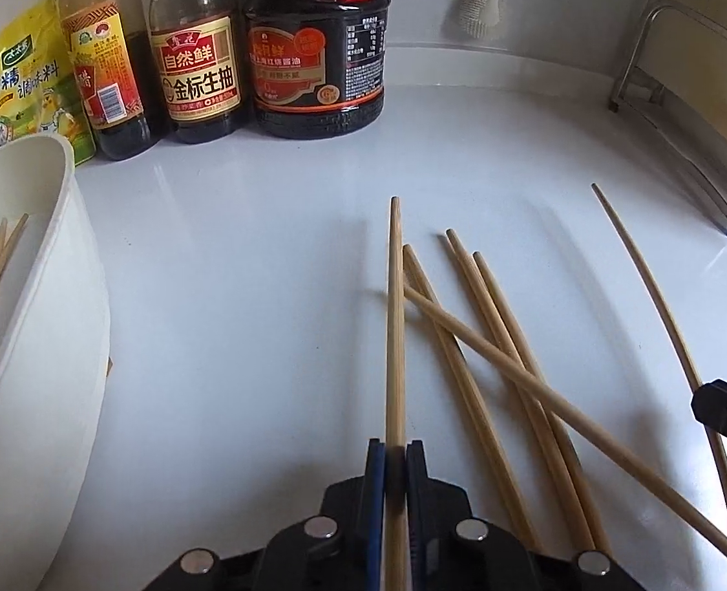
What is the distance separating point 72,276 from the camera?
0.116 metres

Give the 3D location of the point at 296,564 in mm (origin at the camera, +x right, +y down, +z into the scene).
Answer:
(-13, 48, 59)

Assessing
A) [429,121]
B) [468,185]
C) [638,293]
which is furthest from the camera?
[429,121]

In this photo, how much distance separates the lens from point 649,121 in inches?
12.20

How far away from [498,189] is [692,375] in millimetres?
162

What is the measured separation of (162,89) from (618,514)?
1.303 feet

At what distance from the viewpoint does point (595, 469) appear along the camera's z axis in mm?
133

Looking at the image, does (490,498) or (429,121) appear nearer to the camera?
(490,498)

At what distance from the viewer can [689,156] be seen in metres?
0.273

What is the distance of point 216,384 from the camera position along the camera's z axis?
6.21 inches

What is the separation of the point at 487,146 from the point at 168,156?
0.241 meters

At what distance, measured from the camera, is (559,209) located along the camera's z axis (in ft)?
0.761

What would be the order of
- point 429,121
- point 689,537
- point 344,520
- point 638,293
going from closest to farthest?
point 344,520, point 689,537, point 638,293, point 429,121

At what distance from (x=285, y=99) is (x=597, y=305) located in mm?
234

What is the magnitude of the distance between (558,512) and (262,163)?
10.26 inches

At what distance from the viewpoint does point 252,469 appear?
136 mm

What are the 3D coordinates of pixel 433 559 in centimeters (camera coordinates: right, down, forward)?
(1.3, 5.1, 6.4)

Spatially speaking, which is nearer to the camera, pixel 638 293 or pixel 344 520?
pixel 344 520

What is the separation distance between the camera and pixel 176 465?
0.445 ft

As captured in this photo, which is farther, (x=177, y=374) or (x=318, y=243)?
(x=318, y=243)

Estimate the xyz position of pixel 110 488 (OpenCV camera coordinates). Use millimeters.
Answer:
(-109, 76, 127)

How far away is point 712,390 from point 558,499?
0.087m

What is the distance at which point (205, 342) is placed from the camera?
6.70 inches
